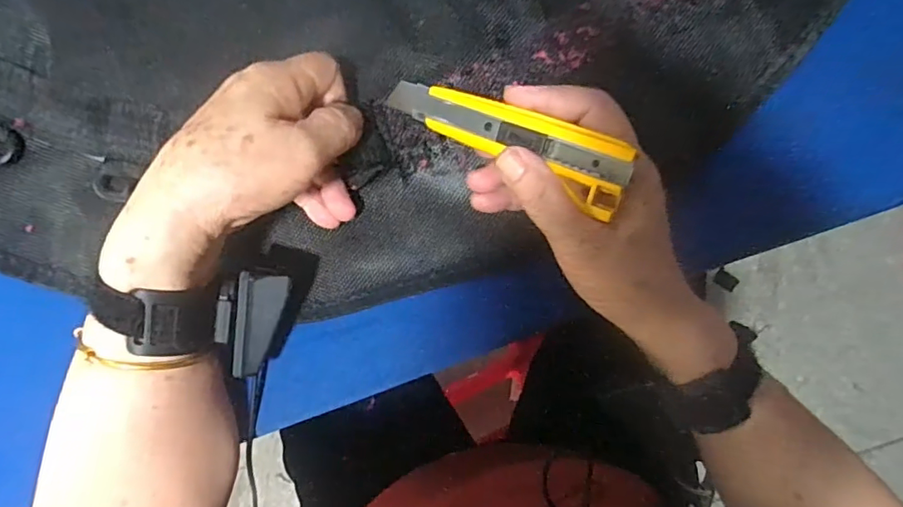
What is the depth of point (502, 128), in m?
0.281
